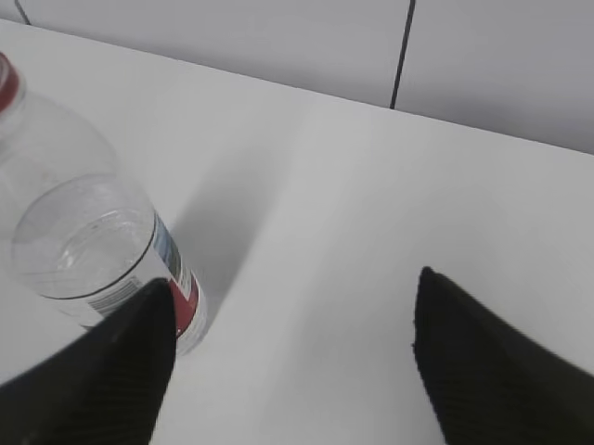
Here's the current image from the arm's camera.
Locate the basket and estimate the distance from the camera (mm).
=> I can't see the basket here.
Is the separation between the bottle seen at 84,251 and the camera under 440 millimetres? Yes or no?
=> yes
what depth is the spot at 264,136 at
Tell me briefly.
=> Depth: 416 millimetres.
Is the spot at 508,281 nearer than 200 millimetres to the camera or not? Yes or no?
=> no
